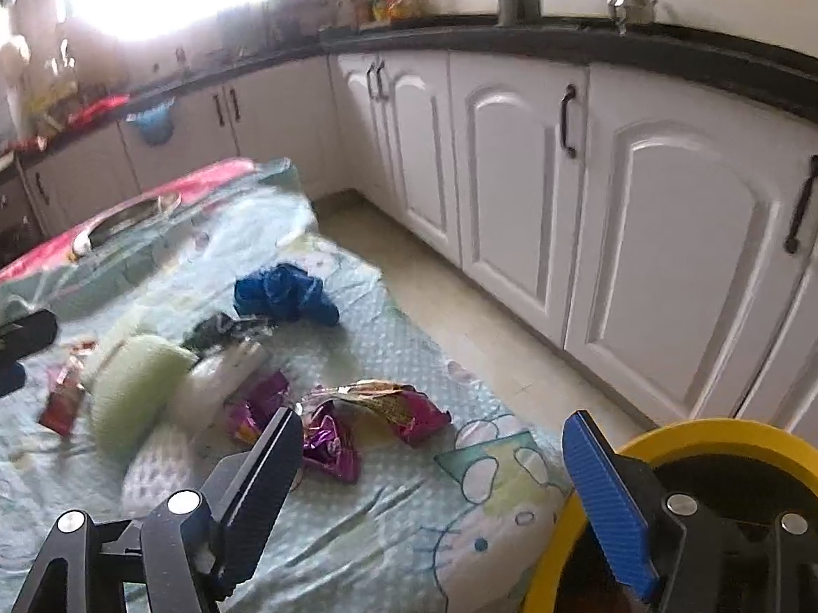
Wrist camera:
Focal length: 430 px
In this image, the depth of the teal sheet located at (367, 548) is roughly 7 inches.
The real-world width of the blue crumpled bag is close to 2 inches.
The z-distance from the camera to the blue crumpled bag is 12 inches.
